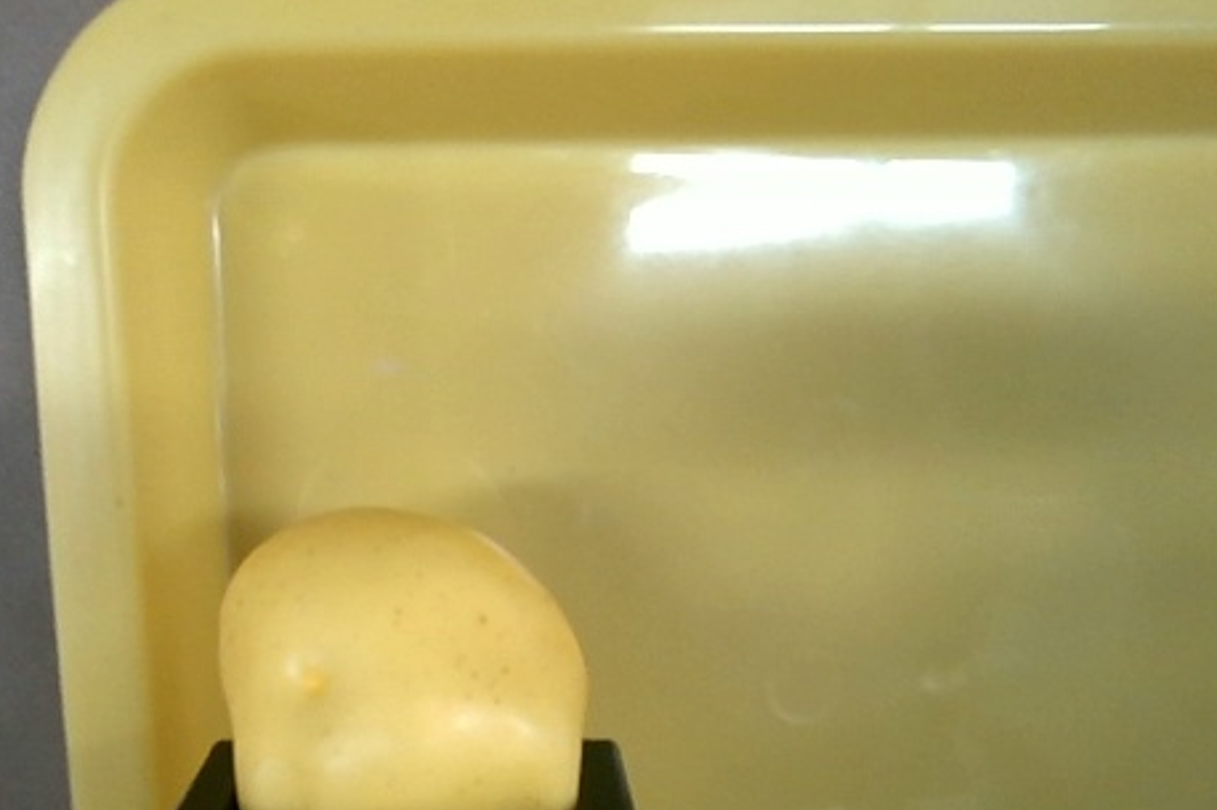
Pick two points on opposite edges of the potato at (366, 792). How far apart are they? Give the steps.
True span ≈ 4.5 cm
Opposite edges: (240, 803), (579, 774)
Apparent span = √((579 - 240)² + (803 - 774)²) = 340 px
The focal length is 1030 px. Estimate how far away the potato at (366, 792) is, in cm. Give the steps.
Depth = focal length · true span / apparent span = 1030 · 4.5 / 340 = 13.6 cm
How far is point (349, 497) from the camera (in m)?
0.206
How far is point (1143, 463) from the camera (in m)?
0.212
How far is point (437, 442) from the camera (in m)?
0.205
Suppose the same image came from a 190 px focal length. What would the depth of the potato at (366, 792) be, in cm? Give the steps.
Depth = focal length · true span / apparent span = 190 · 4.5 / 340 = 2.5 cm
